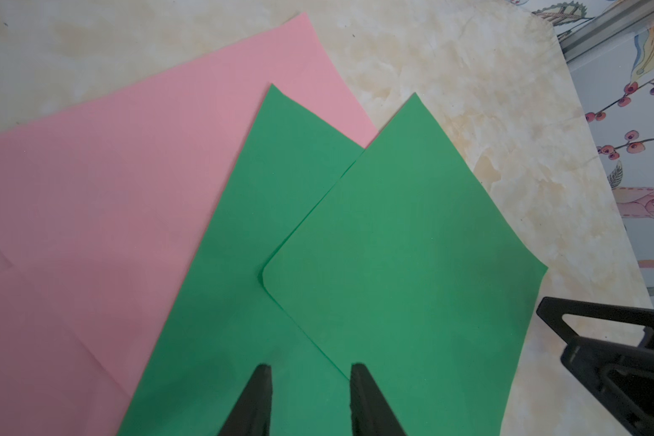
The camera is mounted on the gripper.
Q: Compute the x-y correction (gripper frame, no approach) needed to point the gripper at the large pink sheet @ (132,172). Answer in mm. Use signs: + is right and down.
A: (-78, -51)
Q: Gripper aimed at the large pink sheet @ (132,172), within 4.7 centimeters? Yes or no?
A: no
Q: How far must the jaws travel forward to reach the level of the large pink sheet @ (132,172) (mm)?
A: 55
